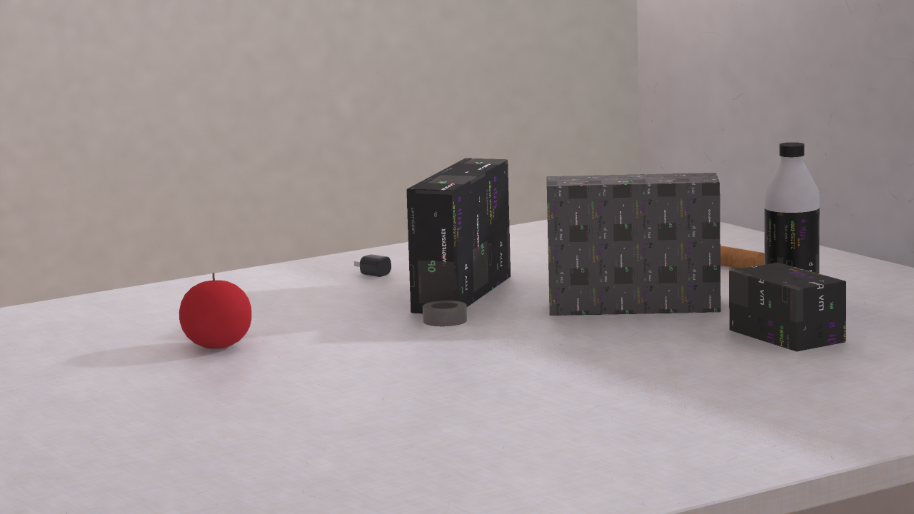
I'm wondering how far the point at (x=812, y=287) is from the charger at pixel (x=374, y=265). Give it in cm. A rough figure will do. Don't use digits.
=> sixty-six centimetres
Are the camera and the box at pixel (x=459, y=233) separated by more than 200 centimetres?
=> yes
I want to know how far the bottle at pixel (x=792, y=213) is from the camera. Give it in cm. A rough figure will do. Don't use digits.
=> two hundred ninety-four centimetres
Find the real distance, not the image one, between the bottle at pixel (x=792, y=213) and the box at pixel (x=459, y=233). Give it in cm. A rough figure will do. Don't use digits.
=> forty centimetres
